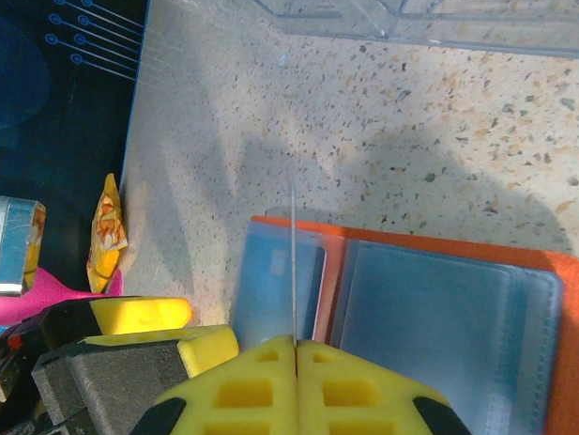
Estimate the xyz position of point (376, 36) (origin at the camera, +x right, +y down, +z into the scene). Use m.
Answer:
(0.037, -0.077, 0.156)

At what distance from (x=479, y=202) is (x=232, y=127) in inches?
7.73

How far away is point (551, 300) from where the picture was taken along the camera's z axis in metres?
0.08

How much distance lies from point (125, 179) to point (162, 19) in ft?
0.79

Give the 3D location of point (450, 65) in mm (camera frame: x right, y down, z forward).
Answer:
(55, -52, 125)

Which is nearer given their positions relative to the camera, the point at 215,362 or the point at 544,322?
the point at 544,322

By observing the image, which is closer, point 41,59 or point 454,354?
point 454,354

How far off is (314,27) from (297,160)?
0.07 m

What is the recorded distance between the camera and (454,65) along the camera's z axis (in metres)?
0.12

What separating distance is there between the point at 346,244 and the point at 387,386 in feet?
0.23

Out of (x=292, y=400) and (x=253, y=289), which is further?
(x=253, y=289)

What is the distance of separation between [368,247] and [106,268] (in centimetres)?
47.6

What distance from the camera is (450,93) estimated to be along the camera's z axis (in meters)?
0.12

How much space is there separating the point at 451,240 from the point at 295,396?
72 millimetres

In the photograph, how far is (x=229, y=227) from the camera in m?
0.24

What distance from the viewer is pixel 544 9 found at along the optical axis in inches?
4.05

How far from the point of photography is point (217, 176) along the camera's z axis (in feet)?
0.90

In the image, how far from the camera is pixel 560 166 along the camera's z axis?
93 millimetres

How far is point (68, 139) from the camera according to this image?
0.63 metres

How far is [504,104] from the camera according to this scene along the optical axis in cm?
10.8

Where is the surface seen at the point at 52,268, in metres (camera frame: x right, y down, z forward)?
(-0.388, 0.083, 0.597)

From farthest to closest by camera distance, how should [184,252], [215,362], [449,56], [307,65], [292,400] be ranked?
[184,252] > [307,65] > [215,362] > [449,56] > [292,400]

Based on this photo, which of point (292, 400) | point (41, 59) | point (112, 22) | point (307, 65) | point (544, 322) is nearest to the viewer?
point (292, 400)
